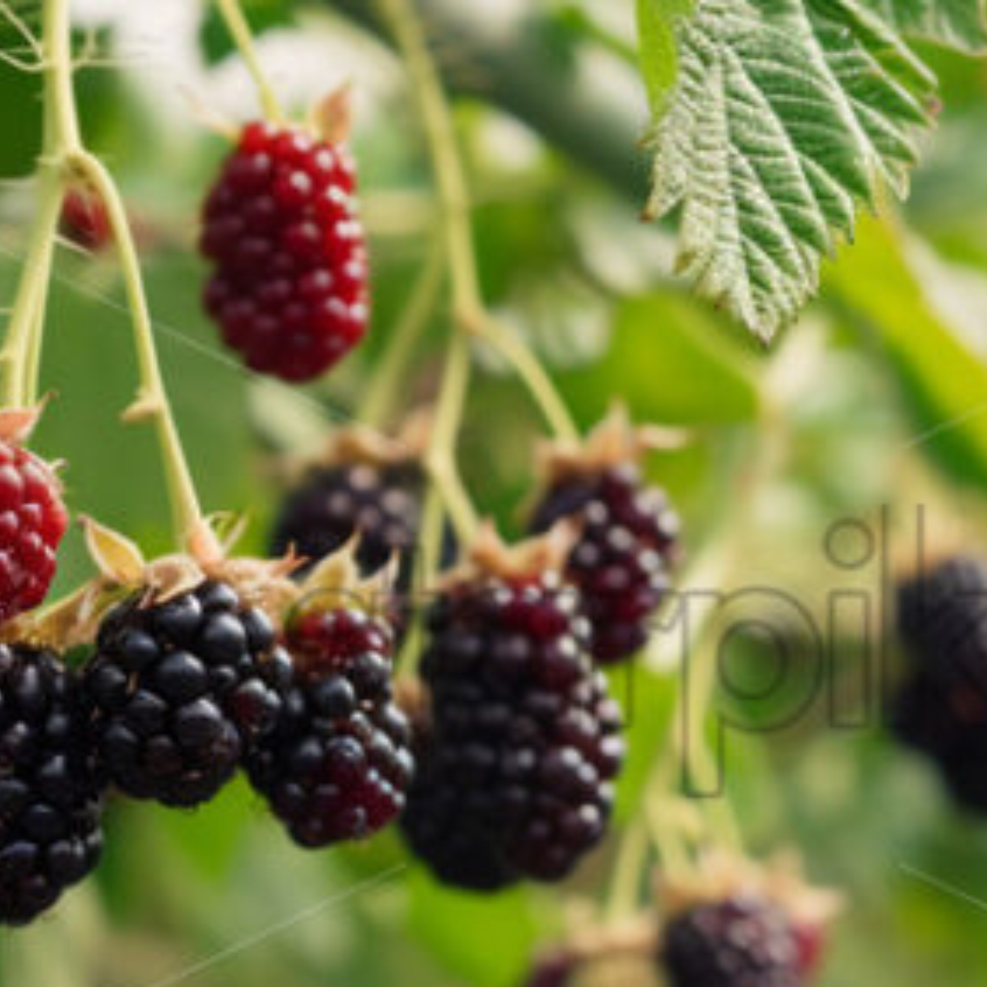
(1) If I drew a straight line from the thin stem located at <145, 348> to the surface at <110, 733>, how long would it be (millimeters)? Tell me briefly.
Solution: Around 37 mm.
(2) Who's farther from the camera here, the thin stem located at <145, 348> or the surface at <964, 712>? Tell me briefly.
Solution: The surface at <964, 712> lies farther out.
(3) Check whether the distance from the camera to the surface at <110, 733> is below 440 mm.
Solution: yes
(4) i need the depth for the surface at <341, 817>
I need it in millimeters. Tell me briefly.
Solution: Maybe 205 mm.
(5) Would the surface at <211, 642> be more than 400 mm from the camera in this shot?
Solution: no
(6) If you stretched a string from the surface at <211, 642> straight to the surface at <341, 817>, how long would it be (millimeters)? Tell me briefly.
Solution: Roughly 20 mm in a straight line.
